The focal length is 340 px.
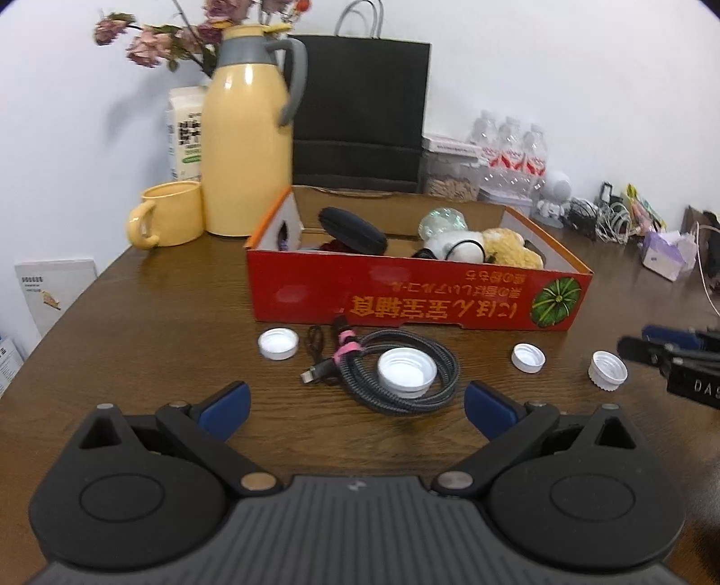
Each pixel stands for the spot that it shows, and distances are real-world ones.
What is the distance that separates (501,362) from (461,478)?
0.233 metres

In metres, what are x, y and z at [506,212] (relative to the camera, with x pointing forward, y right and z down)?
(0.464, 0.226, -0.134)

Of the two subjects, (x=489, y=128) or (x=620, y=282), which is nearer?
(x=620, y=282)

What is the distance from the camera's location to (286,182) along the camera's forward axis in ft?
1.531

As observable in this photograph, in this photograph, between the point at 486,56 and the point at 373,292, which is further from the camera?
the point at 486,56

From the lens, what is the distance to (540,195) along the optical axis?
2.263ft

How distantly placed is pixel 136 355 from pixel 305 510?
262mm

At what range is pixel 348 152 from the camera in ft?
1.803

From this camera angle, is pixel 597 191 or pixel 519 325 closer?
pixel 519 325

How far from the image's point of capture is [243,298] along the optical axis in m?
0.326

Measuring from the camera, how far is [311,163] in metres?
0.557

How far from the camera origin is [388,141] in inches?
21.28

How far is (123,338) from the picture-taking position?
0.255 m

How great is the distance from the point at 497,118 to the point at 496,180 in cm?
15.0

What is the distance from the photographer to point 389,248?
458 millimetres

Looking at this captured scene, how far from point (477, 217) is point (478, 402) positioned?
0.413 m

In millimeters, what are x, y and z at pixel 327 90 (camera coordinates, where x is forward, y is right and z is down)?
(495, -52, -361)

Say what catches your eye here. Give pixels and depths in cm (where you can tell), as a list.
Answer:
- yellow jug [245, 135]: 38.9 cm
- coiled braided cable [396, 376]
